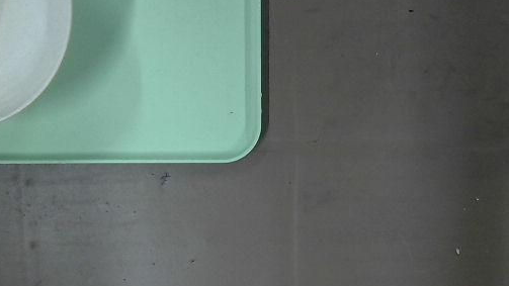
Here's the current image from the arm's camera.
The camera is 17.0 inches above the table.
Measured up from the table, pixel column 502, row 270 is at 0.0 inches.
